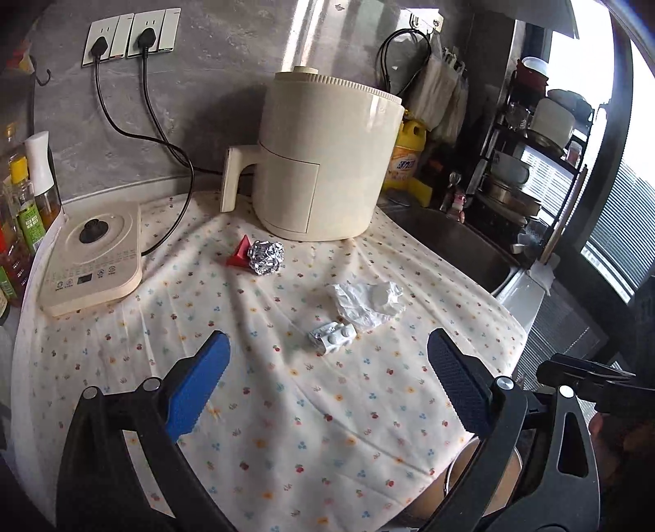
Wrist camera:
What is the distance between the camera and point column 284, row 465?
Roughly 0.154 meters.
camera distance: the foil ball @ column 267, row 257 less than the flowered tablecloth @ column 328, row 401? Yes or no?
No.
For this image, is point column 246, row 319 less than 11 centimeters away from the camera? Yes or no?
No.
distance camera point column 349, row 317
Roughly 0.285 meters.
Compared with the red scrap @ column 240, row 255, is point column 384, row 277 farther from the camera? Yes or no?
Yes.
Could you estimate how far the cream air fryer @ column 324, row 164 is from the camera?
Roughly 0.319 meters.
